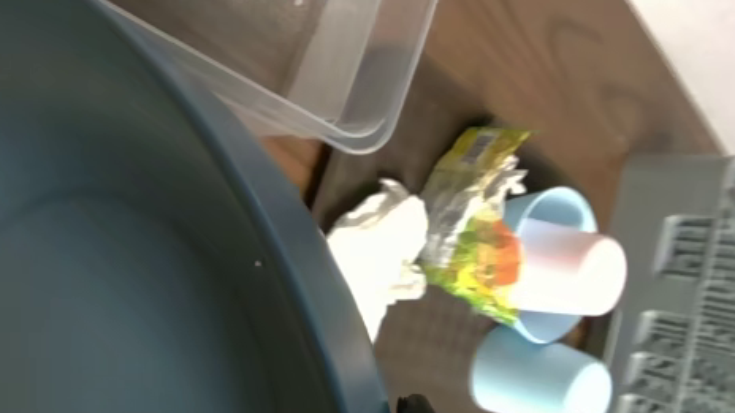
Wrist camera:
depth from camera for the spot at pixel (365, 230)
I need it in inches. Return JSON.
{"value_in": 11.6}
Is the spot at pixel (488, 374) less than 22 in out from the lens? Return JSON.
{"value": true}
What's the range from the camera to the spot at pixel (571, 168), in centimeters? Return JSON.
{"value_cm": 47.1}
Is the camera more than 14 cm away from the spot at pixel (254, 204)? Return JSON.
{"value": false}
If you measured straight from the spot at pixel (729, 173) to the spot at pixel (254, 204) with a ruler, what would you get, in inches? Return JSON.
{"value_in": 20.6}
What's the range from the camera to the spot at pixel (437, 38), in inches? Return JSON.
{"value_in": 14.3}
